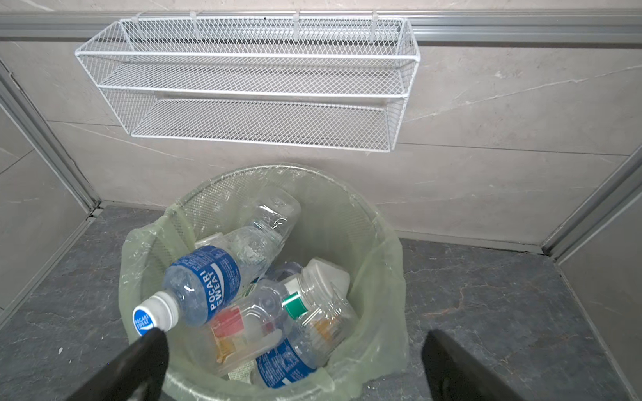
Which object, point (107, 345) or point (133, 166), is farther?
point (133, 166)

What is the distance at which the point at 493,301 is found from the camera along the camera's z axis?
558 millimetres

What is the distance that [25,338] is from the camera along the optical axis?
1.485 feet

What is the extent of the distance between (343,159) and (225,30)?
0.304m

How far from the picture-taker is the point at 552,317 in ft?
1.782

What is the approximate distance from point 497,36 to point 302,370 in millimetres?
464

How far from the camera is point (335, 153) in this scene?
540 mm

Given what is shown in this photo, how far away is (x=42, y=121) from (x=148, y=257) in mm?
577

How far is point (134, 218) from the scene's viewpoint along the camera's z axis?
0.646m

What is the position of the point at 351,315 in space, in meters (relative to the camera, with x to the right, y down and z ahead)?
(0.032, 0.123, 0.308)

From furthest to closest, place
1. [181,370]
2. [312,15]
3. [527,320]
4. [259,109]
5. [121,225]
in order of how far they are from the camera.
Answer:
[121,225], [527,320], [259,109], [312,15], [181,370]

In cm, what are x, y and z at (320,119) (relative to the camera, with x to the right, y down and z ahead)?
(-0.4, -12.7, 43.1)

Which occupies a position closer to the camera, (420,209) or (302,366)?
(302,366)

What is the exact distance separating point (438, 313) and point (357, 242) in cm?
30.3

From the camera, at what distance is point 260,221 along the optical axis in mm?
368

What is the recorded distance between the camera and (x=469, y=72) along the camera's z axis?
0.421 m

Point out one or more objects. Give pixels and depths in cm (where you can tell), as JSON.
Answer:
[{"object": "white wire mesh basket", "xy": [254, 82]}, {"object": "blue label", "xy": [202, 280], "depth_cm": 23.3}]

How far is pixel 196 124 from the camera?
418 mm
